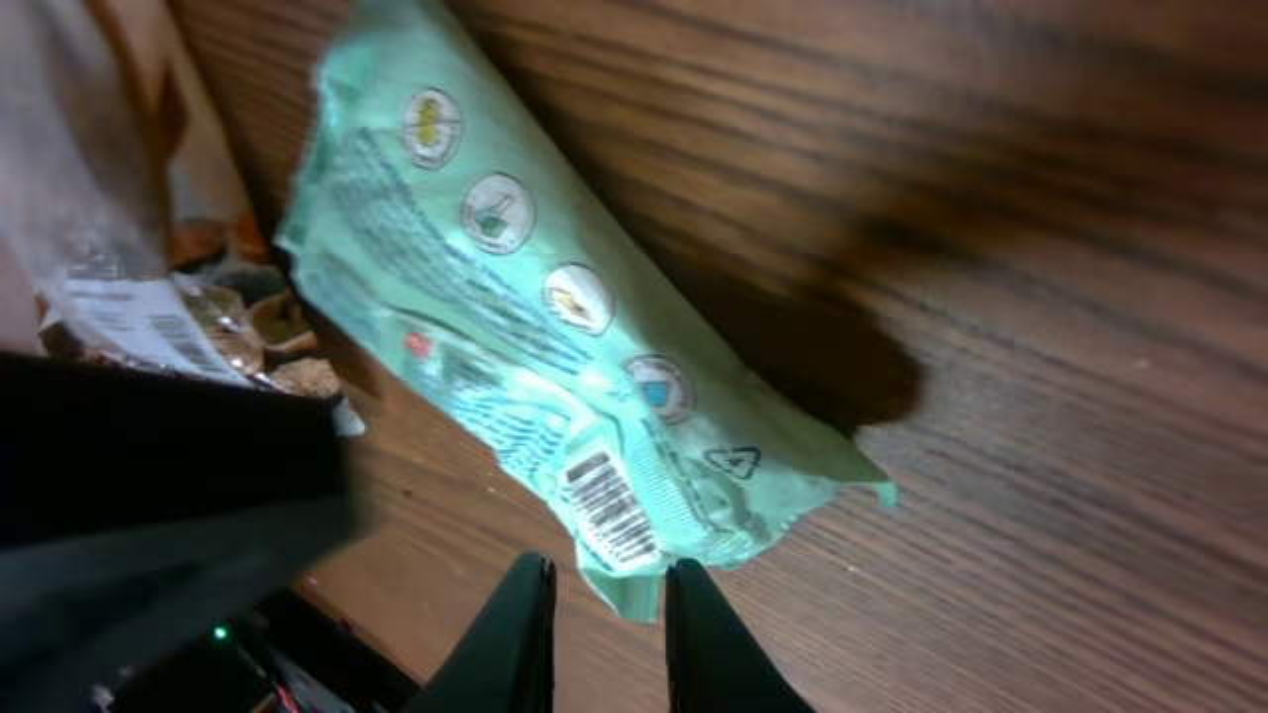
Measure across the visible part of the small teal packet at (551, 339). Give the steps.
Real size ≈ 11.9 cm
Endpoints: (317, 90), (754, 555)
Apparent size = √((754 - 317)² + (555 - 90)²) = 638 px
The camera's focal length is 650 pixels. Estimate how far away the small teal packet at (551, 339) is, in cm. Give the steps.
Distance = focal length × real size / apparent size = 650 × 11.9 / 638 = 12.1 cm
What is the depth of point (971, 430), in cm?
11.1
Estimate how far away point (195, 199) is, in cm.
16.9
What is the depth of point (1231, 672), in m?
0.109
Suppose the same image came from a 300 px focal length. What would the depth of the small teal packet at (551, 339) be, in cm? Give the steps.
Distance = focal length × real size / apparent size = 300 × 11.9 / 638 = 5.6 cm
